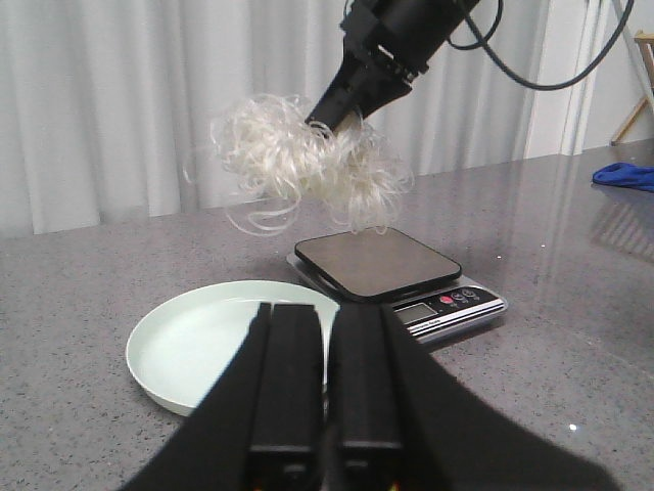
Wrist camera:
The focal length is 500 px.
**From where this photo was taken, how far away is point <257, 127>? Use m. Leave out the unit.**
0.388

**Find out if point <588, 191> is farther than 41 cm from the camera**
yes

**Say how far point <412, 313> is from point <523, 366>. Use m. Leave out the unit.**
0.099

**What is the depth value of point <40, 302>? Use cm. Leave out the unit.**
50.3

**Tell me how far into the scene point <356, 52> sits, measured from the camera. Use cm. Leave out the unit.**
36.1

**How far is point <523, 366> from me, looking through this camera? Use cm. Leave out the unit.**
41.5

